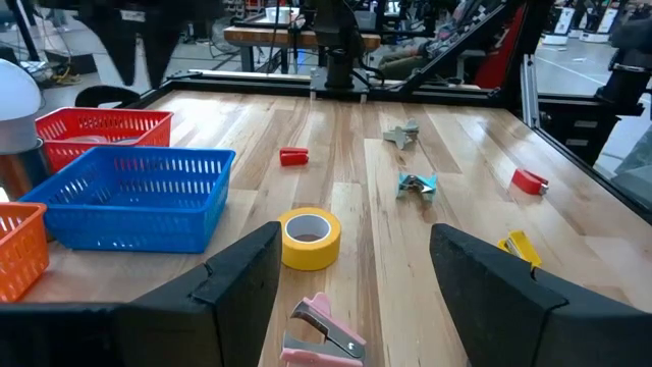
(1) How far left/right, up/down and in/out from the fingertips is the pink staple remover in centimetres?
Solution: Left: 0.2 centimetres, down: 12.4 centimetres, forward: 7.2 centimetres.
(2) Tool tip moves 50 centimetres along its heading. Still short of the blue basket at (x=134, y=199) afterwards?
Solution: No.
(3) Fingertips: closer than 30 centimetres to the yellow tape roll?
Solution: Yes.
(4) In which lateral direction, left or right, does the blue basket sit relative to the gripper?
Solution: Left.
